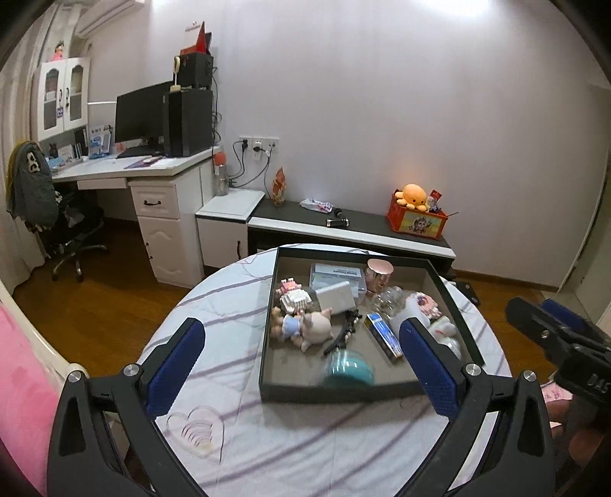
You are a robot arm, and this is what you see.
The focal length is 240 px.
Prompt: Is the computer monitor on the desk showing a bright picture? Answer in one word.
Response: No

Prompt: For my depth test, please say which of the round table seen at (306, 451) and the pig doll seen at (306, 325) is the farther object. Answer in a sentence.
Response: Between the round table seen at (306, 451) and the pig doll seen at (306, 325), the one lying at greater depth is the pig doll.

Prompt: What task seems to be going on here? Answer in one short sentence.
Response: A gripper seems to be picking up or sorting small items in a tray.

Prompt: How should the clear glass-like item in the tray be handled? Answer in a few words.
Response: Grip it gently; it may break.

